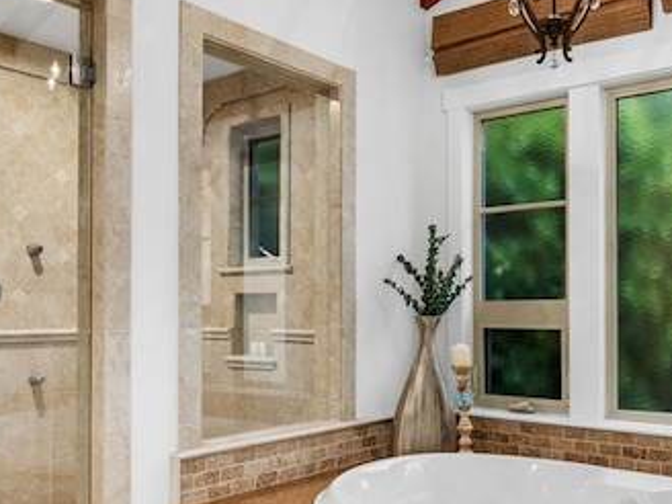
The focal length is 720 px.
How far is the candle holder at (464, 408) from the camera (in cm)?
326.4
